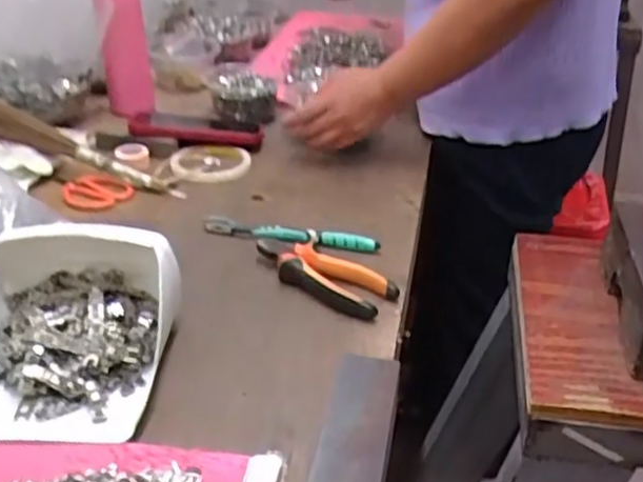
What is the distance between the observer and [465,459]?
103.0cm

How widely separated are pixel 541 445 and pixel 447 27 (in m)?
0.47

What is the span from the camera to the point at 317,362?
57.2 cm

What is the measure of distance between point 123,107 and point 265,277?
0.49 meters

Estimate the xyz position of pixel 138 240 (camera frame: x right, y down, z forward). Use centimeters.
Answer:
(-14.5, 0.0, 58.4)

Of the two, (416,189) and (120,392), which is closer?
(120,392)

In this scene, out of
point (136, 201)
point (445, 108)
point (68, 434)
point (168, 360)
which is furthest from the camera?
point (445, 108)

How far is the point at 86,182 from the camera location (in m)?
0.83

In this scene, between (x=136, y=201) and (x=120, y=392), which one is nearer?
(x=120, y=392)

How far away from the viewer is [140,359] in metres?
0.55

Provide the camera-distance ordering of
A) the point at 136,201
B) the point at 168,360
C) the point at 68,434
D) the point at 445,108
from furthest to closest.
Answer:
the point at 445,108
the point at 136,201
the point at 168,360
the point at 68,434

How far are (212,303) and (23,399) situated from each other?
18.3cm

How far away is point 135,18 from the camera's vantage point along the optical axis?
39.04 inches

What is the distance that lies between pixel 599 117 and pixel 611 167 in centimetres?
76.8

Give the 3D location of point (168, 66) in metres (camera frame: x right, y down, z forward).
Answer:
(-0.233, -0.269, 1.127)

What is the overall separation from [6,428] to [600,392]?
18.44 inches

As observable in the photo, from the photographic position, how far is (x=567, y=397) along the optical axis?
23.34 inches

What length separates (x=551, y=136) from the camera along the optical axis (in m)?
0.93

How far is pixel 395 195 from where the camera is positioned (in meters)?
0.85

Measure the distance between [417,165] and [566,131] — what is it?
21.9 centimetres

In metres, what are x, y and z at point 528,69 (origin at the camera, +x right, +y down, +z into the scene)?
(0.259, -0.214, 0.862)

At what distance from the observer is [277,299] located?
66.2cm

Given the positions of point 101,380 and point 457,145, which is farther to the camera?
point 457,145
